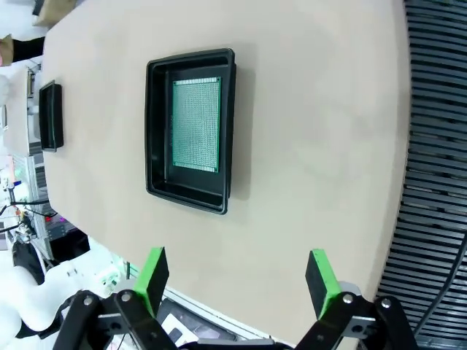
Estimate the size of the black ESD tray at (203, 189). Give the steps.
Physical span ~ 18.9 cm
Opposite edges: (186, 205), (191, 53)
Span in the image = sqrt((191 - 186)**2 + (205 - 53)**2) = 152 px
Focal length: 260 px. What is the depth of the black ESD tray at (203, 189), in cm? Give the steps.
Distance = focal length * physical span / span in the image = 260 * 18.9 / 152 = 32.3 cm
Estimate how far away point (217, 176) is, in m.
0.332
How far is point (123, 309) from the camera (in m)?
0.083
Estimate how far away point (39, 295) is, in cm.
56.0
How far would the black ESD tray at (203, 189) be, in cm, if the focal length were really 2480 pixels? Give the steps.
Distance = focal length * physical span / span in the image = 2480 * 18.9 / 152 = 308.4 cm
